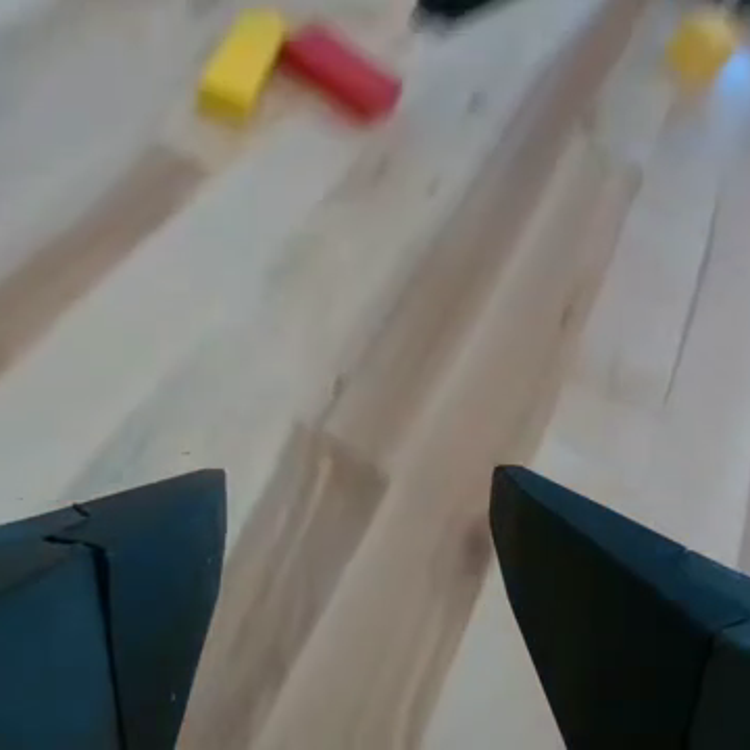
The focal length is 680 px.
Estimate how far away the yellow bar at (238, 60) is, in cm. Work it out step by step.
Actual size ≈ 2.9 cm
Edge pixels: (215, 50), (270, 74)
Apparent size = sqrt((270 - 215)^2 + (74 - 50)^2) = 60 px
Depth = focal length * actual size / apparent size = 680 * 2.9 / 60 = 32.9 cm
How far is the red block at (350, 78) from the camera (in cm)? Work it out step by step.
Actual size ≈ 6.3 cm
Edge pixels: (292, 38), (393, 107)
Apparent size = sqrt((393 - 292)^2 + (107 - 38)^2) = 122 px
Depth = focal length * actual size / apparent size = 680 * 6.3 / 122 = 35.1 cm
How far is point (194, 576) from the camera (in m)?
0.086
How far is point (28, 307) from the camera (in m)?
0.240
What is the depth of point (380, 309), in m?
0.278
